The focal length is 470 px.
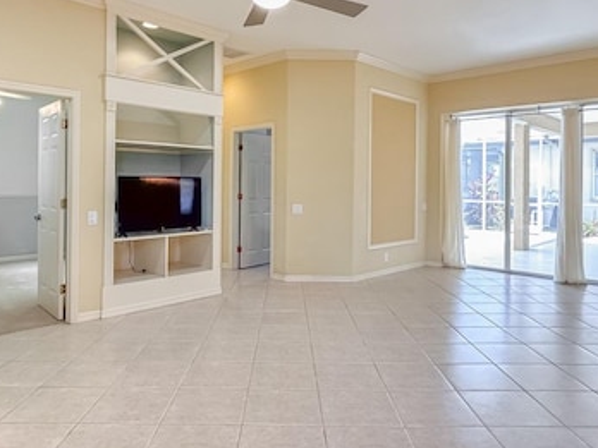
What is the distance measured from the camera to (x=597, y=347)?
4138 millimetres

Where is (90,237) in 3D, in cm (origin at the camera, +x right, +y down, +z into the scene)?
(-203, 11, 456)

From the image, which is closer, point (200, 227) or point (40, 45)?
point (40, 45)

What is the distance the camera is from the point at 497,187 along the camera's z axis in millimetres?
8215

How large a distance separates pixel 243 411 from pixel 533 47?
18.8ft

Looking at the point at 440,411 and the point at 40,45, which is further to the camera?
the point at 40,45

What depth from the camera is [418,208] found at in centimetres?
784

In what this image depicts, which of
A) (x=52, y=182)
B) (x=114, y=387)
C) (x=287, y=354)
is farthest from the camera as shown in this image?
(x=52, y=182)

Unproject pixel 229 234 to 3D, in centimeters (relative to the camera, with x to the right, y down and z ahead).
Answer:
(-111, 12, 744)

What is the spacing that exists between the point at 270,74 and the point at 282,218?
6.79 ft

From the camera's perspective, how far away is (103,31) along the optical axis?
4443 mm

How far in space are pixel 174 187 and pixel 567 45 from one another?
527 centimetres

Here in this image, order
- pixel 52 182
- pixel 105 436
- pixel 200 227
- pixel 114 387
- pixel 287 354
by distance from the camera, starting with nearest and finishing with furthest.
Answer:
pixel 105 436, pixel 114 387, pixel 287 354, pixel 52 182, pixel 200 227

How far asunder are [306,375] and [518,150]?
603 centimetres

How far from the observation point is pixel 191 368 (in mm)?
3560

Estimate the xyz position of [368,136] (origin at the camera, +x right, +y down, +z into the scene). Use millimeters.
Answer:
(989, -1289, 6666)

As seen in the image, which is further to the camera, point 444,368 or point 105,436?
point 444,368

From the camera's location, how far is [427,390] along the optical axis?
10.7ft

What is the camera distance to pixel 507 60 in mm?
6698

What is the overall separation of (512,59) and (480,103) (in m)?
0.82

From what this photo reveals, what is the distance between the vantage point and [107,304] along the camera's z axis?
15.5ft

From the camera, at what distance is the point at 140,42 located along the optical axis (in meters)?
4.84

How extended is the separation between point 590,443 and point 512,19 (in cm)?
417
